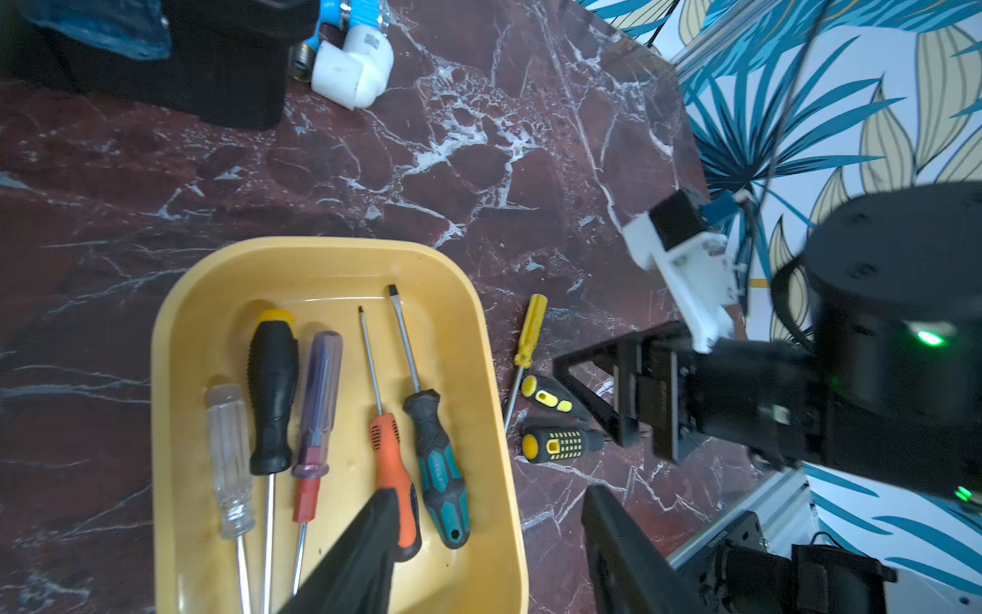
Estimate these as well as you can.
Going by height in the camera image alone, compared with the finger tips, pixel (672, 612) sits lower.
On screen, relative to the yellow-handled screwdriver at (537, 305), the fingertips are lower.
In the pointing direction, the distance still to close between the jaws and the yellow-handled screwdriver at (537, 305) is 0.231 m.
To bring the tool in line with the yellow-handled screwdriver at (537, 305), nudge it right.
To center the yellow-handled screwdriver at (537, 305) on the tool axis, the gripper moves 0.045 m right and 0.060 m down.
